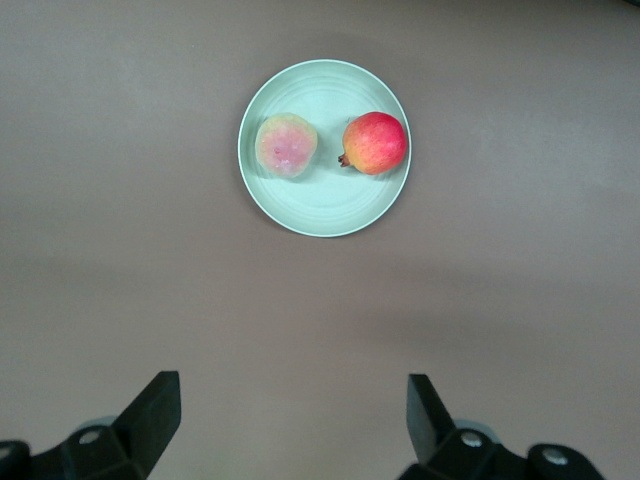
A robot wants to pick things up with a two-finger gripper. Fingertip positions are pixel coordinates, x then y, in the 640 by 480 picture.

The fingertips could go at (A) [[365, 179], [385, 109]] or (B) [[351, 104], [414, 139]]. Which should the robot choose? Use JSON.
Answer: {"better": "A", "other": "slips"}

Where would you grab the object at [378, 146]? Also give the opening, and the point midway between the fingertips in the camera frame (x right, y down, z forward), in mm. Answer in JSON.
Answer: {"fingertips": [[362, 108], [383, 178]], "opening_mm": 90, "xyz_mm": [63, -123, 486]}

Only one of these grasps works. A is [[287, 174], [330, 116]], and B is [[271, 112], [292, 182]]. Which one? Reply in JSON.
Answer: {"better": "B", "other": "finger_hits_object"}

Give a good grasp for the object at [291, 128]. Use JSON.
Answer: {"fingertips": [[264, 173], [307, 116]]}

